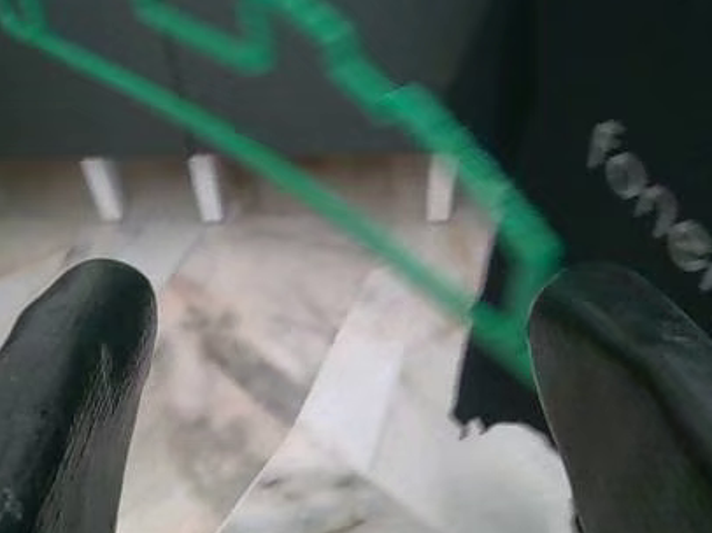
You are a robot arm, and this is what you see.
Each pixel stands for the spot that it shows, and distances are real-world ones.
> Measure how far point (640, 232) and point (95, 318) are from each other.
0.391 m
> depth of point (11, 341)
0.074 m
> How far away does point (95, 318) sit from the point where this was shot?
0.080 m
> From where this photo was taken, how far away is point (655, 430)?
0.073 m
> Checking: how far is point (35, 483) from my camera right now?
0.058 m
